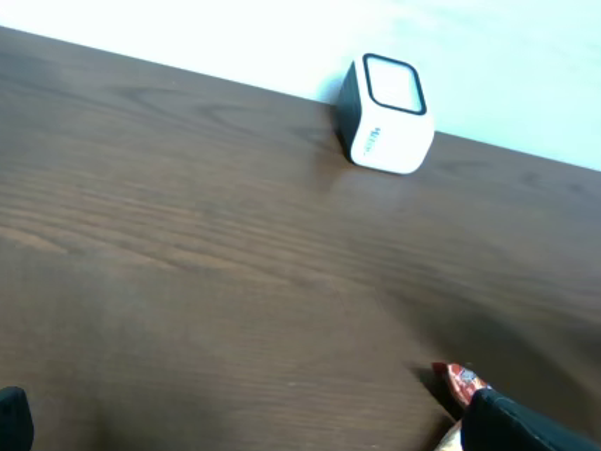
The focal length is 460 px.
How far does the TCP still need to travel forward to reach the level of the small box seen at (385,120)?

0.417 m

Find the left/right offset of the small box seen at (385,120) relative to the tips of the gripper.

right by 0.147 m

